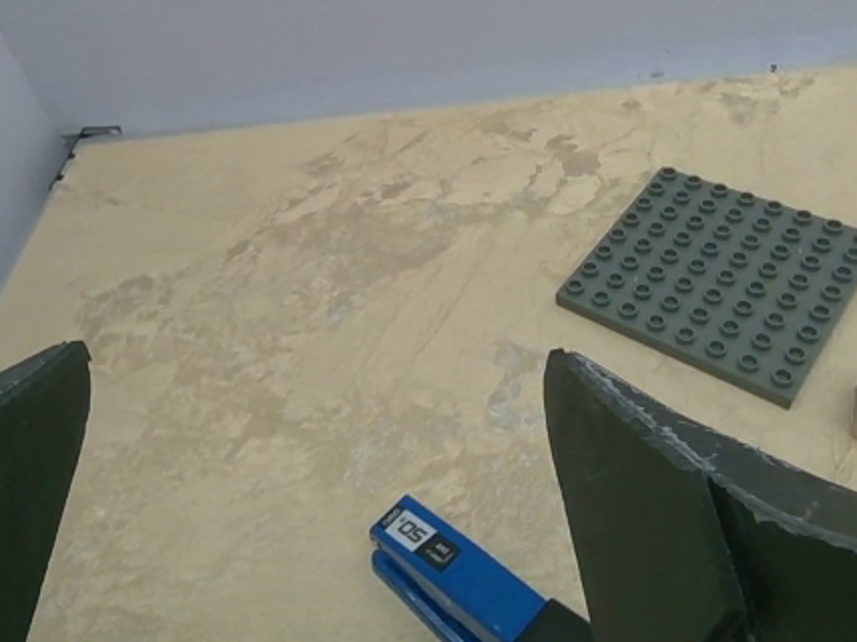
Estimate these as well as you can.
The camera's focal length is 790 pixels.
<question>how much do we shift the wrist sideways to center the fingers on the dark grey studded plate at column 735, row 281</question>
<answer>21.3 centimeters to the right.</answer>
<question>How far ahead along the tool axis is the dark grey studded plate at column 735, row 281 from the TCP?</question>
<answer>18.2 centimeters.</answer>
